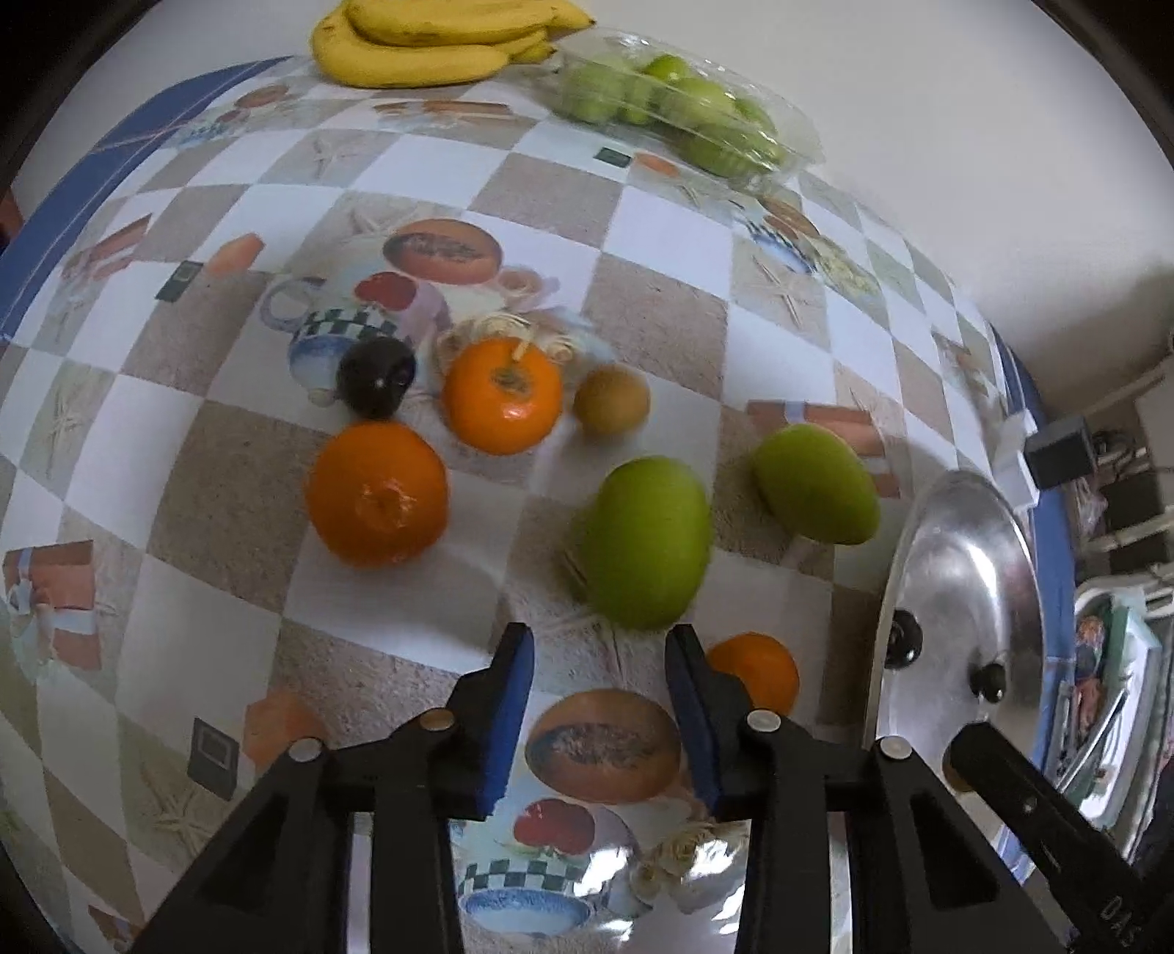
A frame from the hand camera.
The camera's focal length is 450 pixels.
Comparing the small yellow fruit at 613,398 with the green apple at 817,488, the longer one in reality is the green apple.
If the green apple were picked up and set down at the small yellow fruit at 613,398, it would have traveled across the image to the left.
